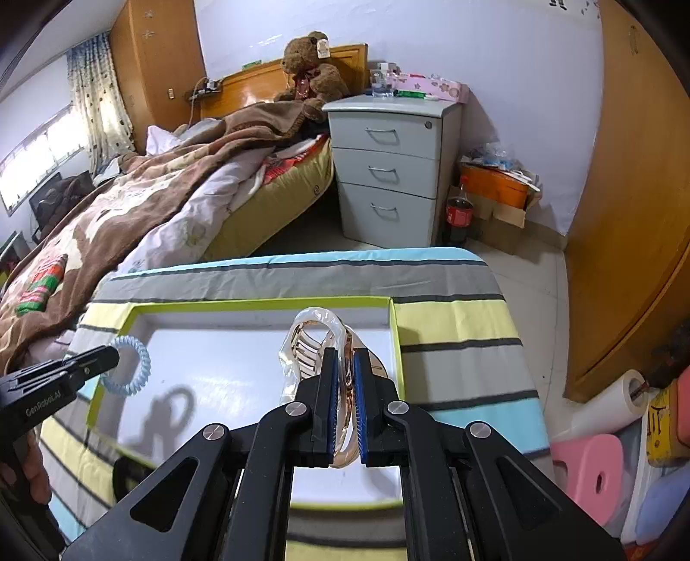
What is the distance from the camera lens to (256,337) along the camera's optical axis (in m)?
0.23

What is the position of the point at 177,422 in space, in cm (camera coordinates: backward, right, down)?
(-17.3, -14.0, 11.2)

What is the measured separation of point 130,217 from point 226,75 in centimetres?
141.2

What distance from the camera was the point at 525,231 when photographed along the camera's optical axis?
1056 mm

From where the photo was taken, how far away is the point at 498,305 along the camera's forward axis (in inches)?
8.92

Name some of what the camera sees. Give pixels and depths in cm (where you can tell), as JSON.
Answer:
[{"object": "pale grey three-drawer bedside cabinet", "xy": [388, 168], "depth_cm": 80.8}, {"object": "rose-gold link bracelet", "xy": [315, 341]}, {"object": "wooden wardrobe", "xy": [625, 194]}]

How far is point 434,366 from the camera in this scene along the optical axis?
196 millimetres

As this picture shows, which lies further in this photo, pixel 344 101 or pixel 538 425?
pixel 344 101

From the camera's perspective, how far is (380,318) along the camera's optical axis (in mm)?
220

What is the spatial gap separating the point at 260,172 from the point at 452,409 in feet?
2.70

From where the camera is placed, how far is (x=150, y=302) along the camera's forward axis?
27.7 cm

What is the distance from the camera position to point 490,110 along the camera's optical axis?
799 millimetres

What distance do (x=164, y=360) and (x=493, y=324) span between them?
0.32m

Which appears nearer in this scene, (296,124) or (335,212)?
(296,124)

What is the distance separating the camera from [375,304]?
21.2cm

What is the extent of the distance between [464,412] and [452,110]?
91.7 cm

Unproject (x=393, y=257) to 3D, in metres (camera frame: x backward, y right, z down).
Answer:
(-0.286, 0.056, -0.035)

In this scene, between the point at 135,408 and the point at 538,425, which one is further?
the point at 135,408
